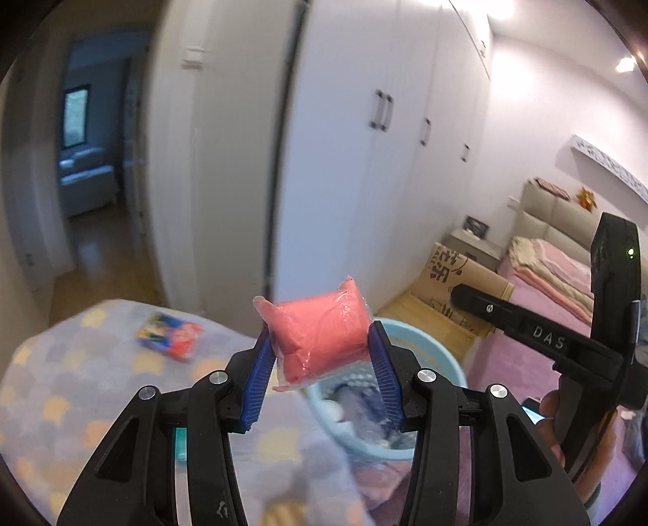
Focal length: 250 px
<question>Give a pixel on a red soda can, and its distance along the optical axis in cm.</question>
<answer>Not in frame</answer>
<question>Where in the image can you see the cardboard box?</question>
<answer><456, 279></answer>
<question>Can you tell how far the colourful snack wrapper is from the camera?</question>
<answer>Roughly 28.9 cm</answer>
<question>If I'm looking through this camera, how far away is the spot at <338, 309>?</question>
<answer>Roughly 12.6 cm</answer>
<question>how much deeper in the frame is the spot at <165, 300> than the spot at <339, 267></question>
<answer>Roughly 18.8 cm</answer>
